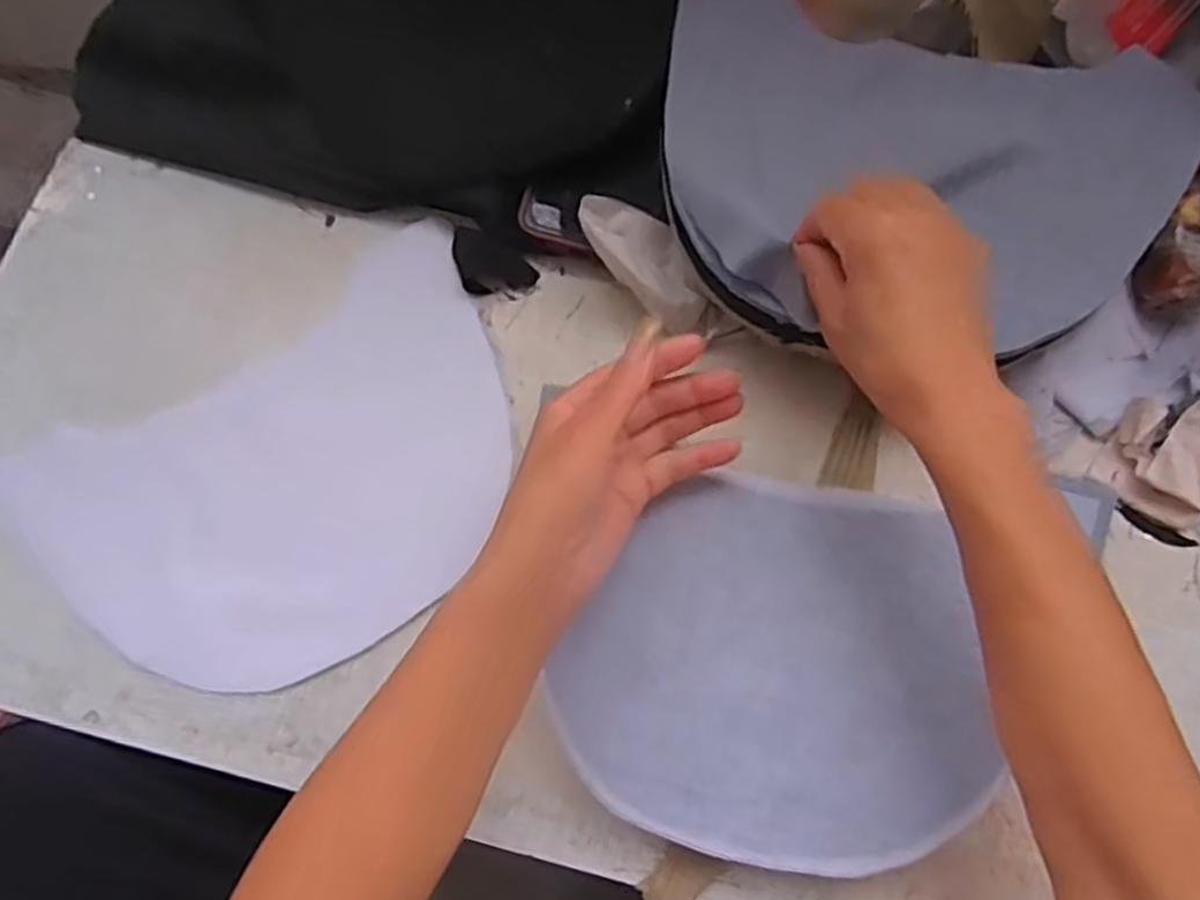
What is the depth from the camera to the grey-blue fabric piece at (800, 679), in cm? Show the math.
Edges: (543, 681), (986, 684)
Physical size parallel to the image plane: about 21.6 cm
Size in the image = sqrt((986 - 543)^2 + (684 - 681)^2) = 443 px
Focal length: about 810 px
Depth = focal length * physical size / size in the image = 810 * 21.6 / 443 = 39.5 cm
